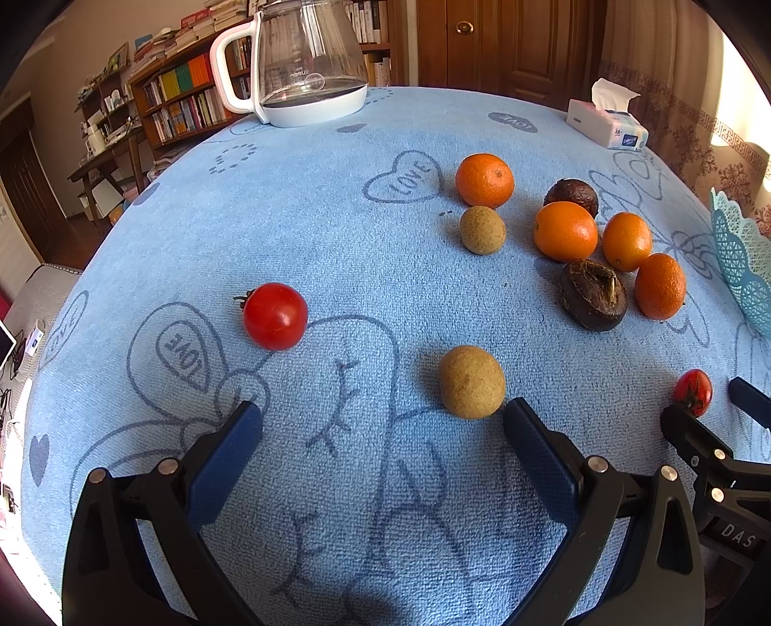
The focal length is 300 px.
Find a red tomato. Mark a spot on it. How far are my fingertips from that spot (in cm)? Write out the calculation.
Where the fingertips would meet: pixel (381, 394), depth ~ 13.1 cm
Red tomato: pixel (275, 316), depth ~ 11.4 cm
Ahead = object depth - fingertip depth = 11.4 - 13.1 = -1.7 cm
Right of the fingertips ~ -4.3 cm
Down from the fingertips ~ -3.5 cm
Straight-line distance = sqrt(ahead**2 + right**2 + down**2) = sqrt((-1.7)**2 + (-4.3)**2 + (-3.5)**2) = 5.8 cm
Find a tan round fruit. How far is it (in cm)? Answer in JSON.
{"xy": [471, 381], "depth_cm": 9.7}
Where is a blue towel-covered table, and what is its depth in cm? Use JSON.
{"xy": [366, 241], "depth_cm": 16.6}
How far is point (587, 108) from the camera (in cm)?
27.1
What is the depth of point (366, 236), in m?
0.168
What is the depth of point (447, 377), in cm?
10.1
